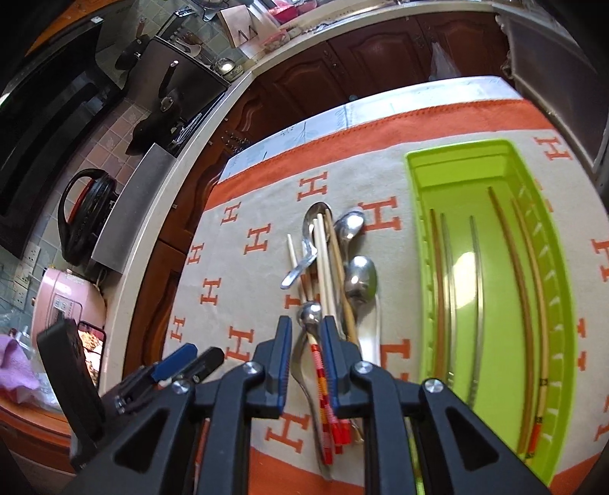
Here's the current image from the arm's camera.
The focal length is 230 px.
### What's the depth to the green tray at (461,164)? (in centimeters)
17.6

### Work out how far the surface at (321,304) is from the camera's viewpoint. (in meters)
0.210

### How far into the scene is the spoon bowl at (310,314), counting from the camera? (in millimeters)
209

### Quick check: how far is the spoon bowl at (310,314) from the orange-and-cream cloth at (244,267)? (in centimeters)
15.1

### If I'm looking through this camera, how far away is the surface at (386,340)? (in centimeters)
18.2

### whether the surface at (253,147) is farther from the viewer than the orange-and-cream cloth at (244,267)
Yes.

